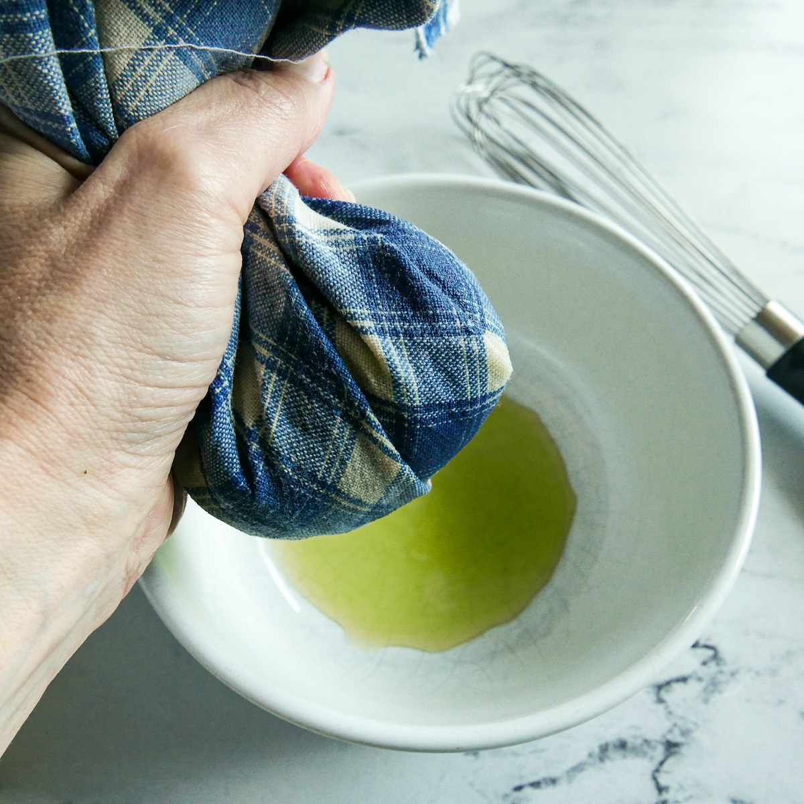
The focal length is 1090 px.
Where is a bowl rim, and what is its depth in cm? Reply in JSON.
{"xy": [555, 713], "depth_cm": 30.4}
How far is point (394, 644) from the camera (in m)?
0.369
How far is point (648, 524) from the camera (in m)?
0.372
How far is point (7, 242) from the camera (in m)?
0.265
